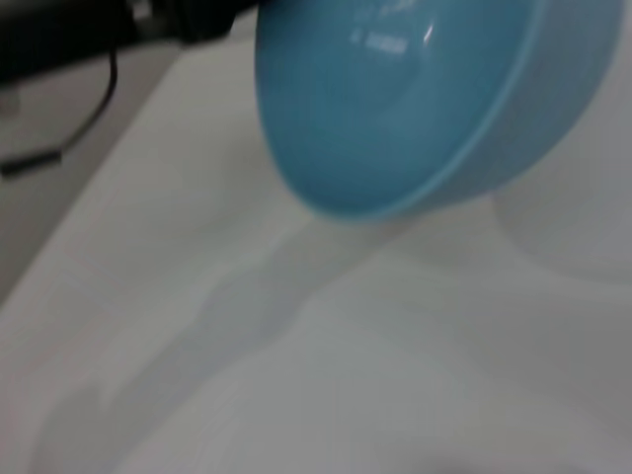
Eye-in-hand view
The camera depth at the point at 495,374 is 0.31 m.
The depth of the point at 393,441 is 0.32 m.
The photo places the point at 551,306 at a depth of 0.32 m.
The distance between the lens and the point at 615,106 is 0.36 m.
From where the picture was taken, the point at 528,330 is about 0.32 m away.
